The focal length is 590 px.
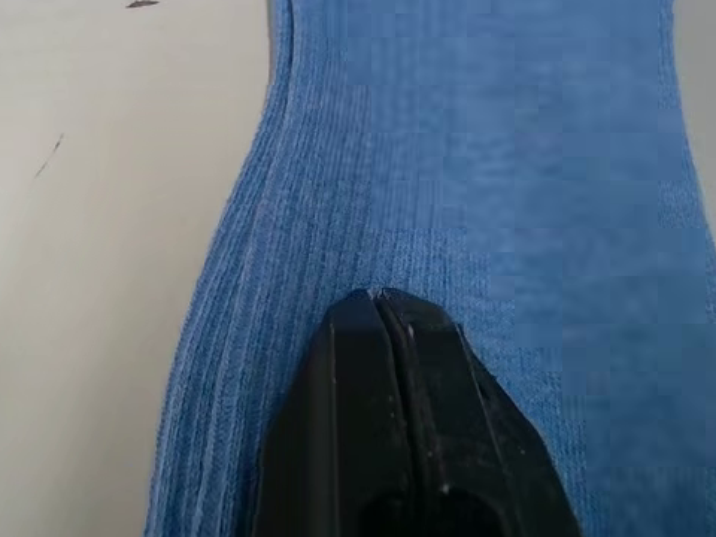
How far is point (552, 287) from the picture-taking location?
0.333 ft

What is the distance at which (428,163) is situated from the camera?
11.0 cm

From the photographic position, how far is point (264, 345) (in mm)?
86

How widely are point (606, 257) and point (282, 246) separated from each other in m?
0.055

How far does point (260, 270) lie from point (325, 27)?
57mm

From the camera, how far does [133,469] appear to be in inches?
3.31

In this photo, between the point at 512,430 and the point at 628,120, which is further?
the point at 628,120

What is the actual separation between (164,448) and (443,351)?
42 mm

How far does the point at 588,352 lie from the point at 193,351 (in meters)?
0.061

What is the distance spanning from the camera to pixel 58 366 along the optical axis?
9.3 cm

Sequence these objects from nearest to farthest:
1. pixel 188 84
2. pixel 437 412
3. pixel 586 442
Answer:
pixel 437 412 < pixel 586 442 < pixel 188 84

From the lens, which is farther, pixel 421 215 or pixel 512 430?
pixel 421 215

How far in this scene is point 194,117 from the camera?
0.120m

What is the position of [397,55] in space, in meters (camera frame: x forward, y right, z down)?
(0.119, 0.008, -0.043)

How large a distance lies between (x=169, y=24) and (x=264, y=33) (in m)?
0.024

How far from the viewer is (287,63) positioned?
4.56 inches

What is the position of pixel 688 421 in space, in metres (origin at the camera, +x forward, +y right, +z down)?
(0.090, 0.048, 0.022)

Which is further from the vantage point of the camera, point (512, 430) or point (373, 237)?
point (373, 237)

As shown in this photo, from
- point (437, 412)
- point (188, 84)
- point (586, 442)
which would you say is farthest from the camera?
point (188, 84)

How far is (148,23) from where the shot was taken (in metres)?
0.130

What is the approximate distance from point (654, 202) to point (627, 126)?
0.017 meters

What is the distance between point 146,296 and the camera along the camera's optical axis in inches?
3.95

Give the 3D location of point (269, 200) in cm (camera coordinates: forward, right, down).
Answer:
(10.0, -1.5, -1.2)
